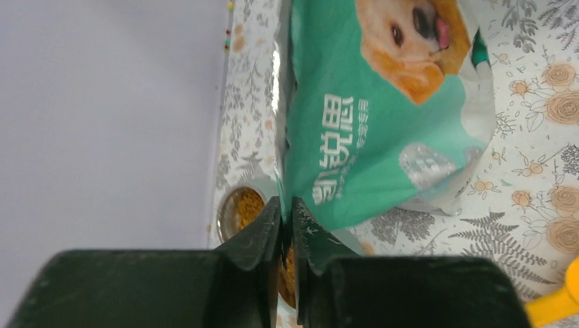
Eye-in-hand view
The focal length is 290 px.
**Left/right offset of the teal pouch at <390, 117> with respect to the end effector? In cm, please.**
Right 6.4 centimetres.

**Left/right offset of the scoop at <556, 307> with respect to the end effector? In cm, please.**
Right 3.0 centimetres.

**gripper pushed 4 centimetres where it points... still short of the teal pouch at <390, 117>? Yes or no?**
Yes.

